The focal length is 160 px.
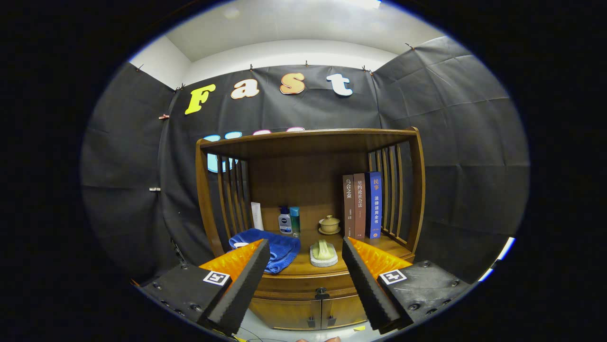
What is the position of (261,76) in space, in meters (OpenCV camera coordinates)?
(-0.397, -0.994, 1.018)

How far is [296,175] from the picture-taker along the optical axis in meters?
0.648

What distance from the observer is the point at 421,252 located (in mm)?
695

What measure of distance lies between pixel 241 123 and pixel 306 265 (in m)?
1.054

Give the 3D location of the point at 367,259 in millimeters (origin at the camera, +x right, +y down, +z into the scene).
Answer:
(45, 70, 95)

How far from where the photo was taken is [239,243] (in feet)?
1.198

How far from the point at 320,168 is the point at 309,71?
1092 millimetres

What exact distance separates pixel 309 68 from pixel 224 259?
1.536 m

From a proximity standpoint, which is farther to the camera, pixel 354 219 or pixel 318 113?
pixel 318 113

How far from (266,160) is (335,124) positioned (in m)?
0.644

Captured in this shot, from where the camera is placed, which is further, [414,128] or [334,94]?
[334,94]

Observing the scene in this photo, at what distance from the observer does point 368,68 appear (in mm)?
1118

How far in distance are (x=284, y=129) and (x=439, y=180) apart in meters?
1.064

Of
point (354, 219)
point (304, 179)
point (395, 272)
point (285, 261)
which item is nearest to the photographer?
point (395, 272)

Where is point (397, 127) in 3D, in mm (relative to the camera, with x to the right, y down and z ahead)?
(654, -415, 942)

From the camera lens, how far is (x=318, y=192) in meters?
0.650

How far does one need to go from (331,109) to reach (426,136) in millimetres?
701

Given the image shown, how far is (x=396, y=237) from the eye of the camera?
0.416 m

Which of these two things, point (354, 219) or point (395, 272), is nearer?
point (395, 272)

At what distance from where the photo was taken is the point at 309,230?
2.057ft

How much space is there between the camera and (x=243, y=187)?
1.993 feet

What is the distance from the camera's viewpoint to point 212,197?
85.5 centimetres

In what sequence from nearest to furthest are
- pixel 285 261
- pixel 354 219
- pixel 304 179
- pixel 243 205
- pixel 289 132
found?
1. pixel 289 132
2. pixel 285 261
3. pixel 354 219
4. pixel 243 205
5. pixel 304 179
